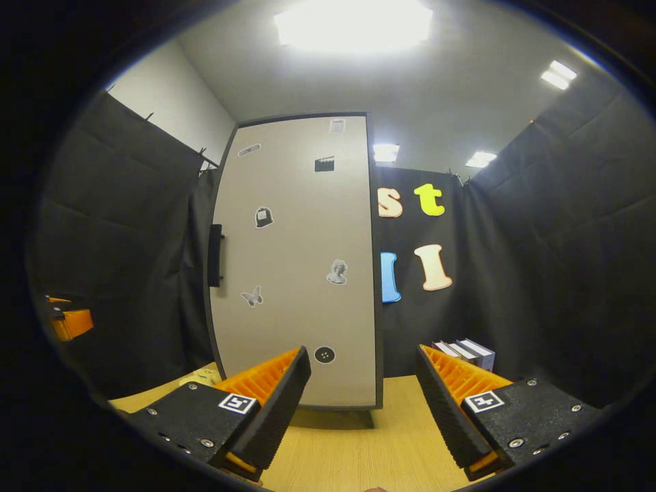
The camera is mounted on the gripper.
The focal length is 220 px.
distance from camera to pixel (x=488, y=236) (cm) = 96.1
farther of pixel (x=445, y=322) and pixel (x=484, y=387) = pixel (x=445, y=322)
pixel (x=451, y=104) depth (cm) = 179.2
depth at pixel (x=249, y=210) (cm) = 46.9
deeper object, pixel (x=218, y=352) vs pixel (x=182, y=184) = pixel (x=182, y=184)
